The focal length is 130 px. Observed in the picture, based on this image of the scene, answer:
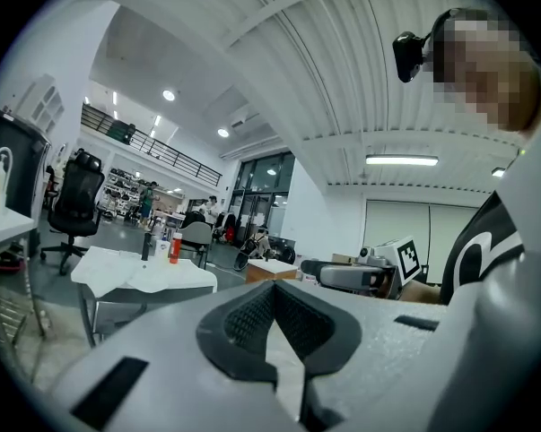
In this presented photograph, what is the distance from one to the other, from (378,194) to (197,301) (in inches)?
163.06

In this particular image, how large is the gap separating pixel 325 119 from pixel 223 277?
298.8 centimetres

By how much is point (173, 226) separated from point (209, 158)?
469.0 cm

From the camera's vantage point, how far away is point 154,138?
14.430 feet

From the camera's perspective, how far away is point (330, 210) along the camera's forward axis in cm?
362.7

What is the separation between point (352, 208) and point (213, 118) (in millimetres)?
6592

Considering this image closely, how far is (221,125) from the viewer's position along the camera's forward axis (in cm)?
539.3

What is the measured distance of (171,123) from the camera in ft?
15.15

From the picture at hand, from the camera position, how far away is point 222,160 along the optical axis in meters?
7.04

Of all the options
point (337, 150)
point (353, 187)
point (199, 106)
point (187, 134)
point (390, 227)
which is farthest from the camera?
point (187, 134)

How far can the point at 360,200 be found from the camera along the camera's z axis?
3239 millimetres

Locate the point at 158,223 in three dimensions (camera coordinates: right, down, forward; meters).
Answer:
(-4.023, 0.292, 4.076)

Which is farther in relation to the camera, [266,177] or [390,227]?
[266,177]

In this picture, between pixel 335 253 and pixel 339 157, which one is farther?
pixel 335 253

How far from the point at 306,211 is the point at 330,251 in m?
1.37

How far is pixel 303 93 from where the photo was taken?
134.5 centimetres

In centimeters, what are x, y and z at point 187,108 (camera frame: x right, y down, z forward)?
(-364.3, -473.4, 444.3)

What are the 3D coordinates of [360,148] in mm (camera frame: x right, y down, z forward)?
(1590, -1198, 1989)

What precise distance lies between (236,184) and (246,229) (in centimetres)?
255.4

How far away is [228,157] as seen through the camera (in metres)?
6.86

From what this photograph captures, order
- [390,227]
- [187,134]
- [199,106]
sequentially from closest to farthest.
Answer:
1. [390,227]
2. [199,106]
3. [187,134]

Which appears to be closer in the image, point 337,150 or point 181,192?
point 337,150

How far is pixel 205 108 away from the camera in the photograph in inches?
177.25
